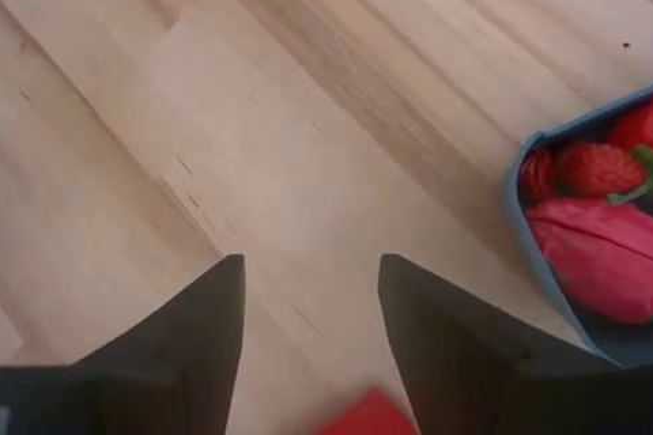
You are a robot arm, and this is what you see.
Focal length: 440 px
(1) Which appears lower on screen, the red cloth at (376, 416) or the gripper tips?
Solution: the red cloth at (376, 416)
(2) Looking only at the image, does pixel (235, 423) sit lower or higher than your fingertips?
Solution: lower
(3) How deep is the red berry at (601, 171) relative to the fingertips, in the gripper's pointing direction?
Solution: 8.1 cm
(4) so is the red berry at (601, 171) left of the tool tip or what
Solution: no
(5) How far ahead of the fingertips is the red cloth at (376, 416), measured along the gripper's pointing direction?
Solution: 7.6 cm
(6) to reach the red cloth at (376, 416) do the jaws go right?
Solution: yes
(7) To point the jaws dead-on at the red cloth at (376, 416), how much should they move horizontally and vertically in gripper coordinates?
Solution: 4.1 cm to the right, 13.2 cm down
